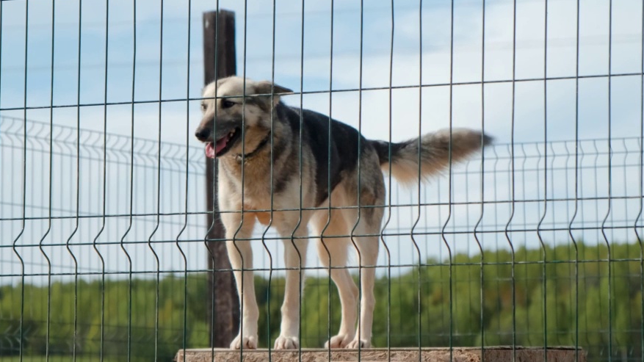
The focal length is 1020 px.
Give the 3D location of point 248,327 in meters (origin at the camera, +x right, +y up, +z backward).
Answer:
(-0.45, -0.90, -6.28)

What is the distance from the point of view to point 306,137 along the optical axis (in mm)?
7063

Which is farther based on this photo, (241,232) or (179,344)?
(179,344)

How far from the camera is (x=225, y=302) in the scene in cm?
940

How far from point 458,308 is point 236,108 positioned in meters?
7.42

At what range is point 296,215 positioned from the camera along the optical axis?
263 inches

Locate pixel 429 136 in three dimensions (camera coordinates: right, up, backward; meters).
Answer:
(0.84, 0.35, -8.01)

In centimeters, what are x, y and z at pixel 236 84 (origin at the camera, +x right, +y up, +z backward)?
(-56, 62, -665)

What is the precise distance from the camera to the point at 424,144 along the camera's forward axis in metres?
7.96

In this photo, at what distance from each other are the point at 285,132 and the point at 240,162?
0.36 metres

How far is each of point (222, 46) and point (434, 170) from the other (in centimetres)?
252

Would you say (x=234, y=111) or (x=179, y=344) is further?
(x=179, y=344)

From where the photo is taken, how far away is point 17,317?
11.0 m

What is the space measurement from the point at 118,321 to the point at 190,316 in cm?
116

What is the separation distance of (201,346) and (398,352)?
6650 millimetres

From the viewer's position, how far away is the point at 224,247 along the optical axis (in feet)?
30.8

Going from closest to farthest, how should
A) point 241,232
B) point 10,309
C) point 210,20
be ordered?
1. point 241,232
2. point 210,20
3. point 10,309

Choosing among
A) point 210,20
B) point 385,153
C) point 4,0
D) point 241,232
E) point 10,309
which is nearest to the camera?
point 4,0

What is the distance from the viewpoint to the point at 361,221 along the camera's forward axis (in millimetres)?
7110

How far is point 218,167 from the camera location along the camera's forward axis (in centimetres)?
701

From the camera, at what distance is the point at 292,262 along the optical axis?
6529 mm

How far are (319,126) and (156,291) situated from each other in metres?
3.04

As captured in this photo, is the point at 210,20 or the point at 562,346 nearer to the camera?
the point at 562,346
